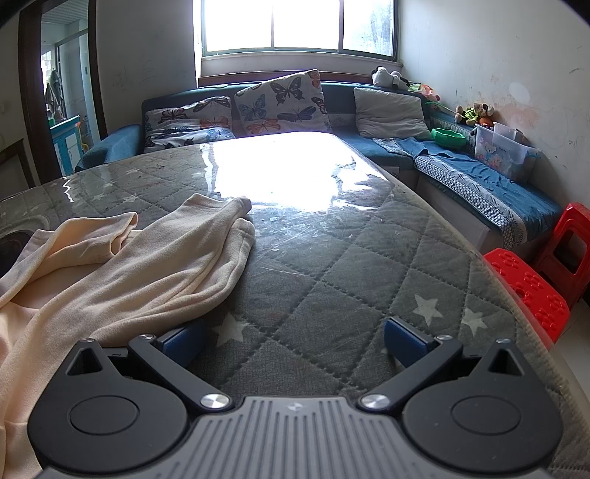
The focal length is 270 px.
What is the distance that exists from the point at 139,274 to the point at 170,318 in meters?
0.06

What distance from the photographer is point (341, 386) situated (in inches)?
4.86

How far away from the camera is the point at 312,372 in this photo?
0.13m

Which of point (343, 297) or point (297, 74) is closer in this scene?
point (343, 297)

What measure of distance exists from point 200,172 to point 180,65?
179.3 centimetres

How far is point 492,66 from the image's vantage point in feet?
3.98

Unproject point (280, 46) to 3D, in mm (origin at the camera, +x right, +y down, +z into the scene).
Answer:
(-156, -2002, 2063)

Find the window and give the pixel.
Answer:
(295,26)

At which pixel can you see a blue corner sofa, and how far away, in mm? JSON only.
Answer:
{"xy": [479, 177], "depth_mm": 1196}

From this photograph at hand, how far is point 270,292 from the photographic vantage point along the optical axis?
0.18 m

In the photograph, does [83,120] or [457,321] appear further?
[83,120]

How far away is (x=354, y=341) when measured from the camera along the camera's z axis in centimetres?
14.5

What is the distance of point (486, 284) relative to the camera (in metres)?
0.18

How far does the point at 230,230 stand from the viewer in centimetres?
20.2

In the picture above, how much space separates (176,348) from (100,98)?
224.9 centimetres

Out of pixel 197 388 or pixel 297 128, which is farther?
pixel 297 128

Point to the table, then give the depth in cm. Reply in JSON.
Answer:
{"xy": [332, 258], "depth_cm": 20.4}

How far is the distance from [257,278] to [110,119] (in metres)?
2.16

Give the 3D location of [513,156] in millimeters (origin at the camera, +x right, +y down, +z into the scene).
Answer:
(1270, -577, 1146)

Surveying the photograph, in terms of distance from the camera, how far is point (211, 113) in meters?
1.54
